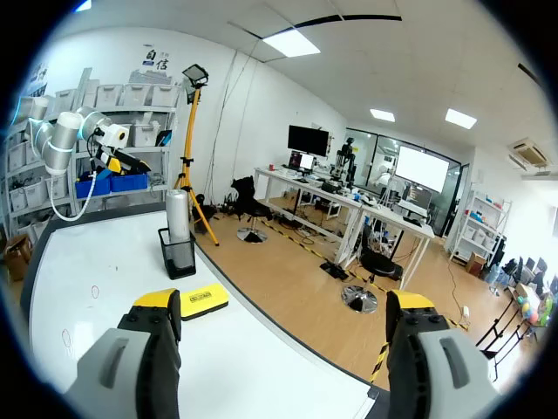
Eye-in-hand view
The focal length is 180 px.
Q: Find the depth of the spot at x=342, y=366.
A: roughly 83.4 centimeters
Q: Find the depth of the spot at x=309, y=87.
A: roughly 332.2 centimeters
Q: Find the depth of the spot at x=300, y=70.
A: roughly 255.9 centimeters
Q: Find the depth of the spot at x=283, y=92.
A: roughly 301.1 centimeters
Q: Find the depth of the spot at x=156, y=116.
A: roughly 146.1 centimeters
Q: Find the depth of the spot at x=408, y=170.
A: roughly 165.4 centimeters
